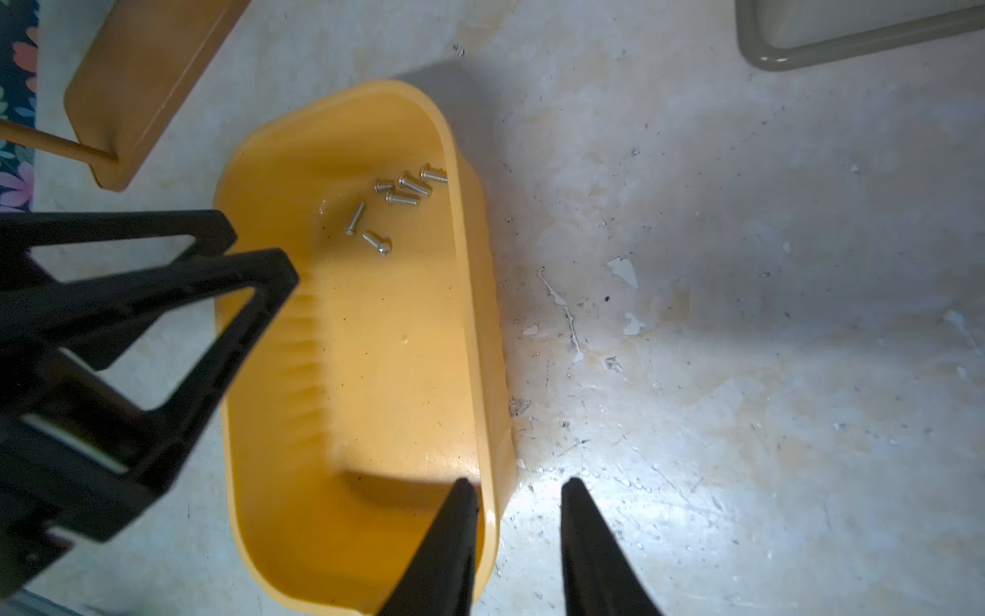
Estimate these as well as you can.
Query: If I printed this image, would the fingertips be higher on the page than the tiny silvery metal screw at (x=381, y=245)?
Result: no
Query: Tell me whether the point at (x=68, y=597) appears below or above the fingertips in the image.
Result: below
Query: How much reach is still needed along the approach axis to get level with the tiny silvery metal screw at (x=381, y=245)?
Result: 17.0cm
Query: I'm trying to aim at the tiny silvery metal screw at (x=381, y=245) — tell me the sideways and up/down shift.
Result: 8.7cm to the left / 1.5cm up
